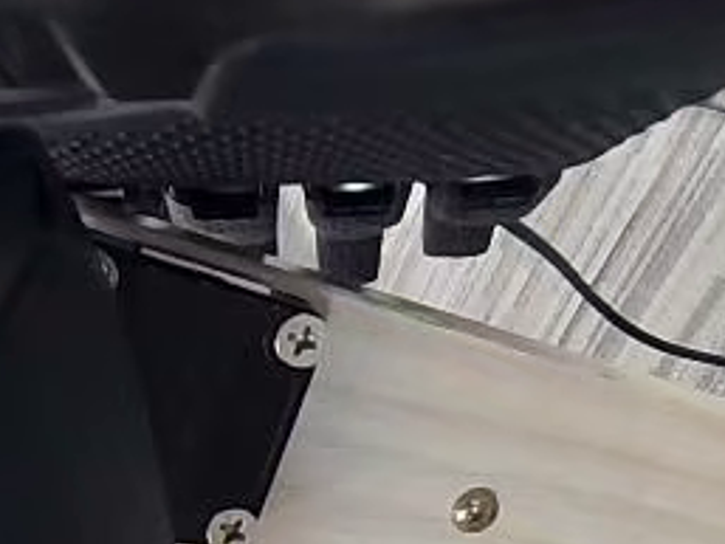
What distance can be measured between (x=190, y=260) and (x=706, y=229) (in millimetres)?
1034

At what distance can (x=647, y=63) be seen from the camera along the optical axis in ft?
0.193

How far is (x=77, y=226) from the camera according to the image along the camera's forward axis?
6.7cm

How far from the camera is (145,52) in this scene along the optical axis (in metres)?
0.055

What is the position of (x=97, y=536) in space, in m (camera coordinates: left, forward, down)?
(0.020, 0.061, 0.020)

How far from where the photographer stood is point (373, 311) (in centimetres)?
13.8

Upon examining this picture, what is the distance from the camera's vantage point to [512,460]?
157 mm

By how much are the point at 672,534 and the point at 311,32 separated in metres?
0.152

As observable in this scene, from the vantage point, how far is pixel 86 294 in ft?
0.213

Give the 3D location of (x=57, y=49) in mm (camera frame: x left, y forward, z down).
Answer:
(19, 54, -14)

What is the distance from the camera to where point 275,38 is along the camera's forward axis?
0.054 metres

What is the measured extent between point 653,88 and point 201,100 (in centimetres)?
3.1

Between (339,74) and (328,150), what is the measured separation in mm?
14

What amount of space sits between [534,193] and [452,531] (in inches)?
2.94

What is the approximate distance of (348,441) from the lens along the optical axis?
0.144m

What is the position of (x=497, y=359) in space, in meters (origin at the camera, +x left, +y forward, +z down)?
(-0.023, 0.150, 0.015)

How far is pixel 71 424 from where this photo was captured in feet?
0.195

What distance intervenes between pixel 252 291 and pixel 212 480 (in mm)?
33
